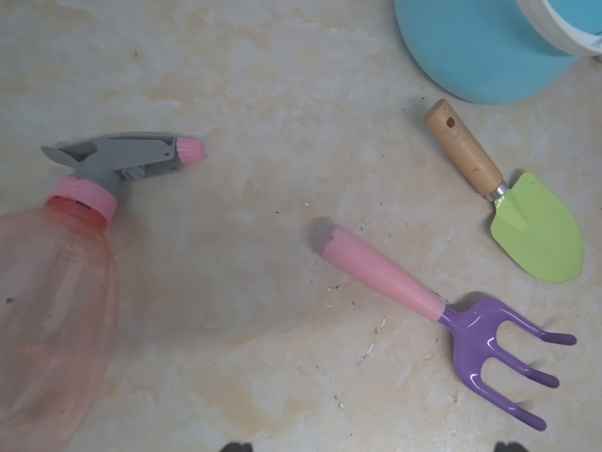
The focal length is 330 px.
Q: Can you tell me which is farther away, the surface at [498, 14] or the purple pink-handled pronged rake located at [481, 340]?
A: purple pink-handled pronged rake located at [481, 340]
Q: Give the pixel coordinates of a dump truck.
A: not in frame
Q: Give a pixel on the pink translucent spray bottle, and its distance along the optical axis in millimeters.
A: [1, 321], 167 mm
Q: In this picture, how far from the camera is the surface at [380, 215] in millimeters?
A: 255
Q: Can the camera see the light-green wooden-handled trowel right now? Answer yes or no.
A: yes
